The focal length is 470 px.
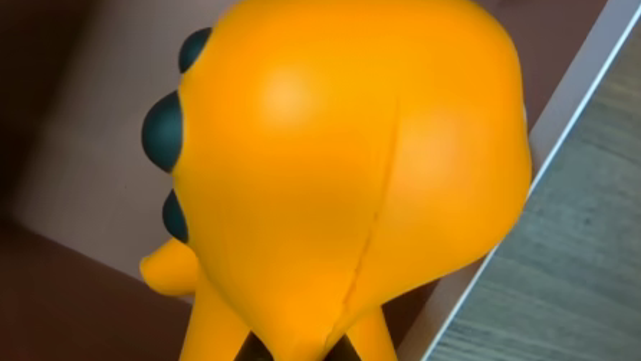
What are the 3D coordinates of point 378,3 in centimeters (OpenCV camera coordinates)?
(0.9, -2.8, 7.4)

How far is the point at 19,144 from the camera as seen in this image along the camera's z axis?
0.191 meters

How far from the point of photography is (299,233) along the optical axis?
0.072 meters

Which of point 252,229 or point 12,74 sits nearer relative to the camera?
point 252,229

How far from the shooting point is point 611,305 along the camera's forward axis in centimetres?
23.9

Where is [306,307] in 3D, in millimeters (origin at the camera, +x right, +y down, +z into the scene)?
(-2, 20, 73)

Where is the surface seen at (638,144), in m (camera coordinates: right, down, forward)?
(0.151, -0.017, 0.223)

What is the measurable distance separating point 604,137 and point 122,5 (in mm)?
222

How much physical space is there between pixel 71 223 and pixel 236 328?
0.495 ft

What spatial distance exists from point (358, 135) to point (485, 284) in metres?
0.184

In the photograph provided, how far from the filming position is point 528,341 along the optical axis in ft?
0.781

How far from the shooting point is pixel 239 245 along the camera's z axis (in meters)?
0.074

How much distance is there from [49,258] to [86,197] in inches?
1.13

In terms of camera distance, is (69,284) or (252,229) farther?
(69,284)

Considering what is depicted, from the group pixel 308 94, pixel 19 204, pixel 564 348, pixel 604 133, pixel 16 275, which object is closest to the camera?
pixel 308 94

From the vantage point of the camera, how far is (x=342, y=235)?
0.072m

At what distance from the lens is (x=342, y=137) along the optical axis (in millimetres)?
70

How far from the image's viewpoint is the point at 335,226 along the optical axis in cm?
7.2

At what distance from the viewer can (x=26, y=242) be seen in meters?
0.194

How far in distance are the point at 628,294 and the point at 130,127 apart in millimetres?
253

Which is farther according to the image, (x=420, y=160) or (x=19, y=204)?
(x=19, y=204)

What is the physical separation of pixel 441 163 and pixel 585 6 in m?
0.111

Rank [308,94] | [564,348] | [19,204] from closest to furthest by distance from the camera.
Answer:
[308,94], [19,204], [564,348]
